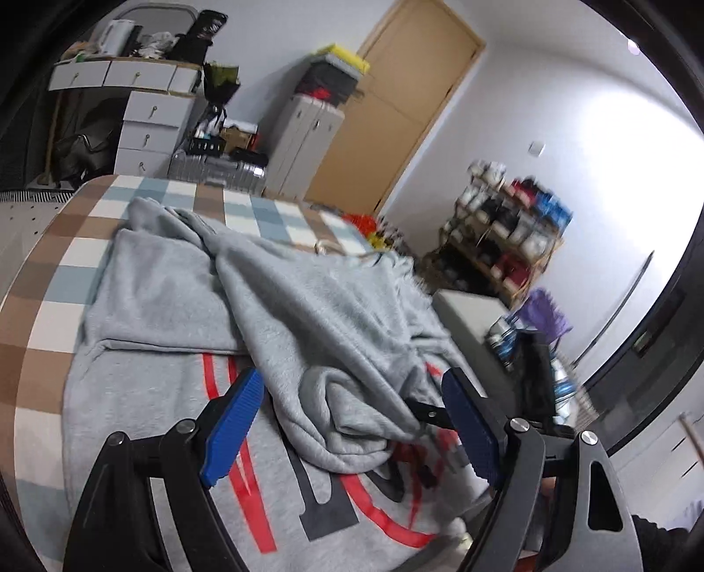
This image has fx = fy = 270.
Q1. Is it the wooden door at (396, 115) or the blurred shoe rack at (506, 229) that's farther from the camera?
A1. wooden door

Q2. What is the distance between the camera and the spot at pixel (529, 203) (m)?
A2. 1.043

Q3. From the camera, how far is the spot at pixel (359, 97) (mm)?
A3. 1320

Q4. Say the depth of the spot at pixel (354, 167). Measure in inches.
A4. 66.9

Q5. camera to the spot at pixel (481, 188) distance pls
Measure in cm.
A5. 124.2

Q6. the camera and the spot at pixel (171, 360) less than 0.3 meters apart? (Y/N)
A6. Y

